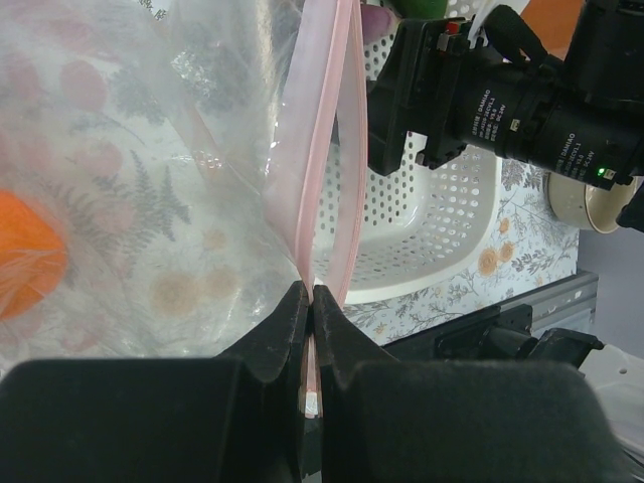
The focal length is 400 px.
[INFO] more remote of the spot at (94, 86) and the spot at (362, 276): spot at (362, 276)
[INFO] the bag at pixel (151, 131) distance from lens (millimeters): 302
[INFO] the spot at (118, 290) camera range (millimeters): 308
